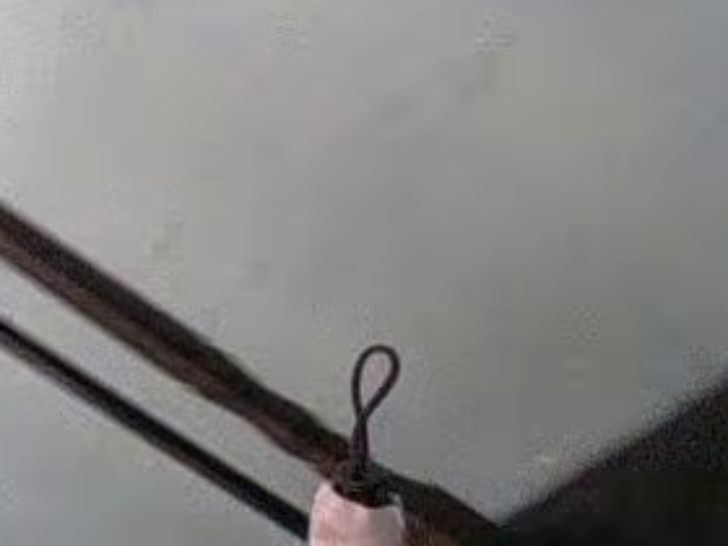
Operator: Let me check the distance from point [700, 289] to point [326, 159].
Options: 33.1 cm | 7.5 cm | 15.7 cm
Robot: 15.7 cm
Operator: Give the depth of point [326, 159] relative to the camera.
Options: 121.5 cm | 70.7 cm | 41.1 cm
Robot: 41.1 cm
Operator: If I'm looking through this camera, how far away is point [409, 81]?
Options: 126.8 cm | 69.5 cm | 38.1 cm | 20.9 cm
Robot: 38.1 cm
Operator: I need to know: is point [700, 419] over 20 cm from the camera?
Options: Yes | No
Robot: Yes
